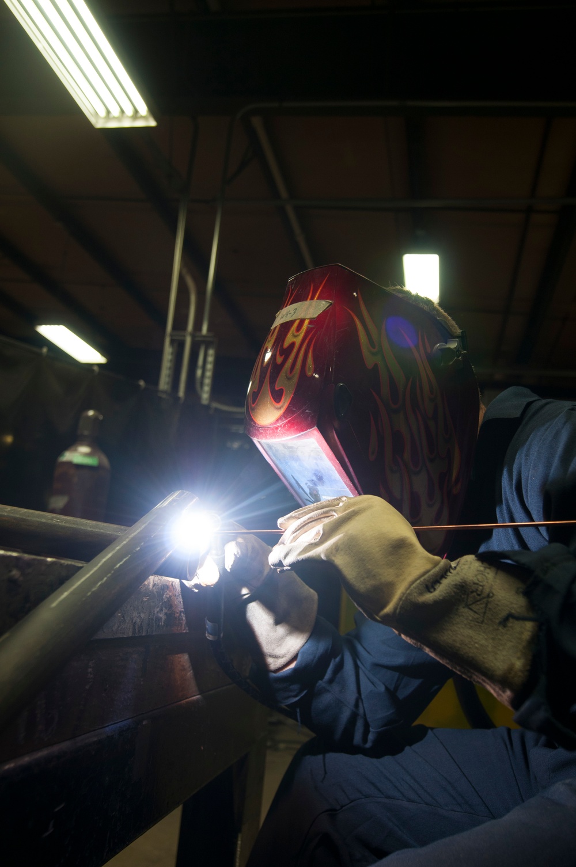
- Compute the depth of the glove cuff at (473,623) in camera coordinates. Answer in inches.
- approximately 29.1 inches
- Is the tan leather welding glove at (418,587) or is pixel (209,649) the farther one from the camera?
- pixel (209,649)
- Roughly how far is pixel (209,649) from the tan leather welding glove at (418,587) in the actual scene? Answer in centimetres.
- approximately 46.4 centimetres
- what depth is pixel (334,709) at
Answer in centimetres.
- approximately 113.4 centimetres
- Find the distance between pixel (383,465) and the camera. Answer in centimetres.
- approximately 107.8 centimetres
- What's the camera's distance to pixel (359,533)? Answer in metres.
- approximately 0.822 metres
